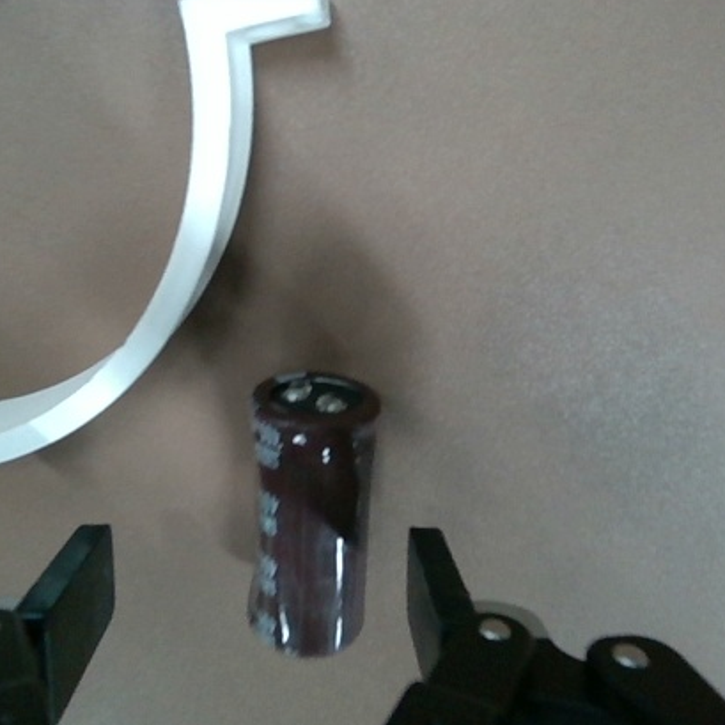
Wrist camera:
(1) If the photo were a map with north at the top, would the white curved strip at (174, 279) be south of the electrolytic capacitor at (312, 511)?
Solution: no
(2) Rotate this picture by 180°. Which side is the white curved strip at (174, 279) on relative to the electrolytic capacitor at (312, 511), right or left?
Solution: right
(3) After rotating the image 180 degrees, is the white curved strip at (174, 279) on the right or left of the electrolytic capacitor at (312, 511)?
Solution: right
